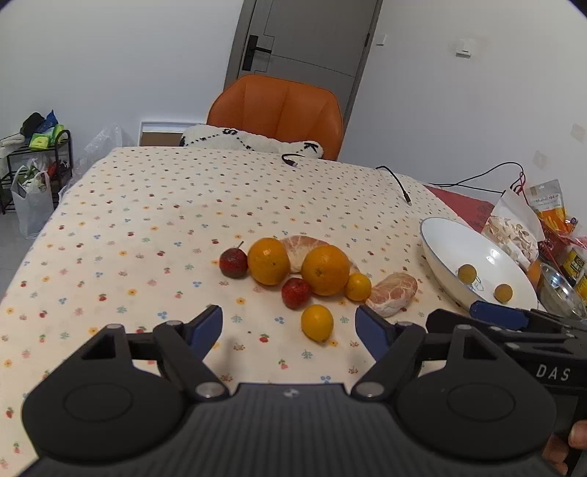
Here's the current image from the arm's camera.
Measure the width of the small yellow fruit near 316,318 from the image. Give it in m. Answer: 0.025
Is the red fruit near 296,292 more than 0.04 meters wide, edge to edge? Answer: no
